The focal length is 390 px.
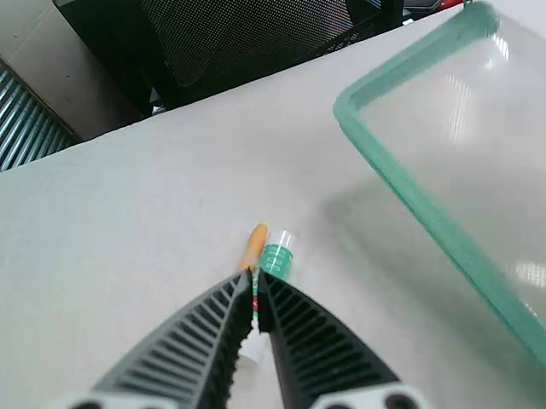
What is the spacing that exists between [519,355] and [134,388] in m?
0.168

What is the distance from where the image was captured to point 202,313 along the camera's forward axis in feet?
0.338

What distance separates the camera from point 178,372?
86mm

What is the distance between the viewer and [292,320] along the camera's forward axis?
0.099 meters

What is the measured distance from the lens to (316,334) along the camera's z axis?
0.093m

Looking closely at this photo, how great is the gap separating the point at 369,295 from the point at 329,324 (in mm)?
114

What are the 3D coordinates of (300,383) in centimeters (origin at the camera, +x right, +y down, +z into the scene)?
(0.8, 3.9, 8.2)

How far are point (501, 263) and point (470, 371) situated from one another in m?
0.055

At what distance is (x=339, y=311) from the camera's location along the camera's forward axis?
0.662 feet

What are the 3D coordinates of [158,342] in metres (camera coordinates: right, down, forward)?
(-0.026, 0.035, 0.094)

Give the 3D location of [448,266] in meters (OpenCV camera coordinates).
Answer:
(0.096, 0.035, 0.203)

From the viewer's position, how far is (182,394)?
8.1 centimetres

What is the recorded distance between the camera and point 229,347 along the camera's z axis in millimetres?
97

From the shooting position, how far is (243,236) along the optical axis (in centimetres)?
25.3

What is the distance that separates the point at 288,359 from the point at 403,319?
0.402ft

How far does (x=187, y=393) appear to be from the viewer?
0.266ft

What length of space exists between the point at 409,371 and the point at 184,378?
0.131 metres
